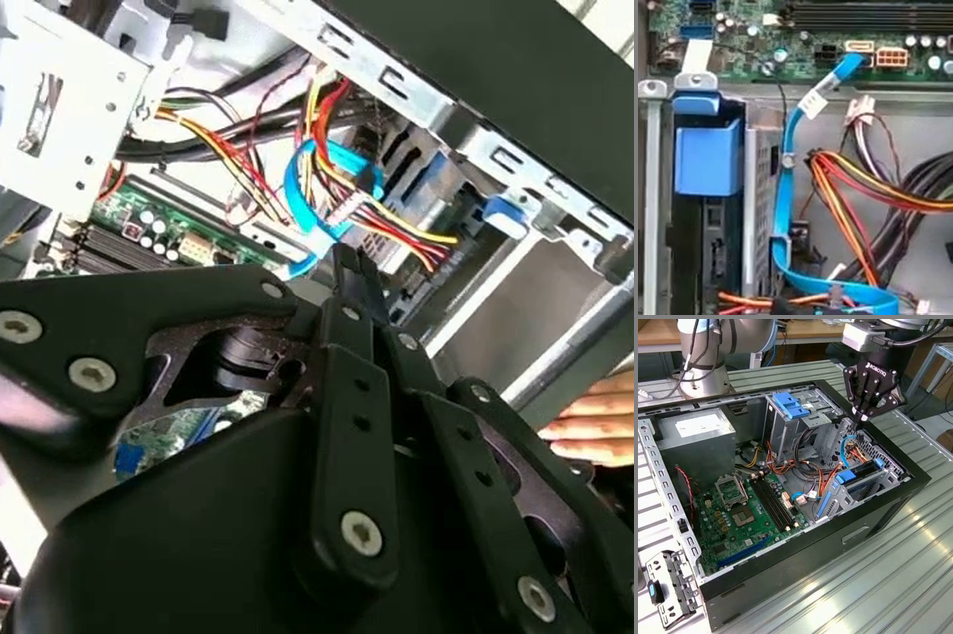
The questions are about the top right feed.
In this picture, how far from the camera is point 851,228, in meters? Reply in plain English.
The distance between the lens and point 851,228 is 0.292 meters.
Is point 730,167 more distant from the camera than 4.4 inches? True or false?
True.
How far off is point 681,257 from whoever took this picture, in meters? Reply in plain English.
Point 681,257 has a depth from the camera of 0.222 meters.
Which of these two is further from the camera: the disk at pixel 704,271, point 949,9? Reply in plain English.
Comparing how far the disk at pixel 704,271 and point 949,9 are from the camera, the farther is point 949,9.
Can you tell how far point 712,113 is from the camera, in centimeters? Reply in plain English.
From the viewpoint of this photo, point 712,113 is 20.9 centimeters away.
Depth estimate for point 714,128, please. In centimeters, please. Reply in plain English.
Point 714,128 appears at a camera distance of 21.4 centimeters.
